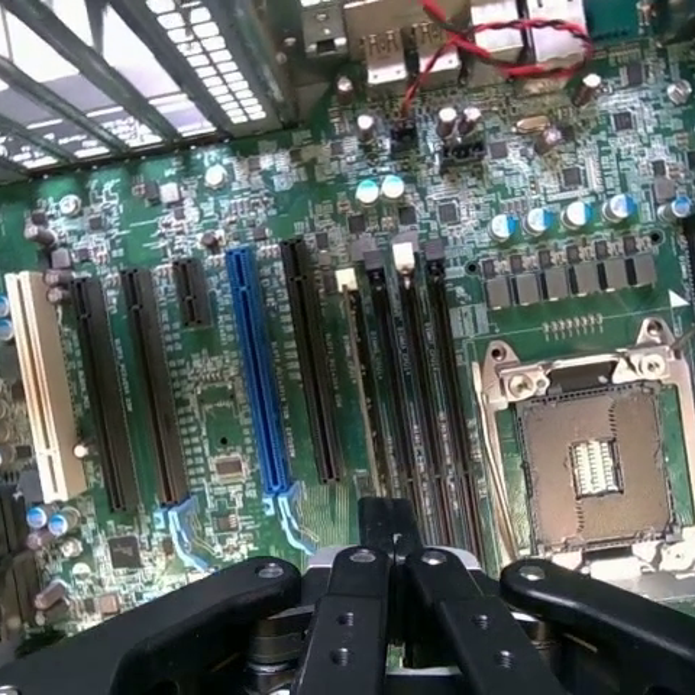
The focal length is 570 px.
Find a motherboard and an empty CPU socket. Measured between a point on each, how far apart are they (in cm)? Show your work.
Motherboard: pixel (228, 217), depth ≈ 21.6 cm
Empty CPU socket: pixel (598, 456), depth ≈ 20.8 cm
Difference across the image ≈ 16.4 cm
Depth difference = 21.6 - 20.8 = 0.8 cm
Distance = sqrt(difference across the image^2 + depth difference^2) = sqrt(16.4^2 + 0.8^2) = 16.4 cm
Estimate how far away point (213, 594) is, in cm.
9.5
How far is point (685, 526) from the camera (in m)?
0.21
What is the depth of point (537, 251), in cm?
20.7
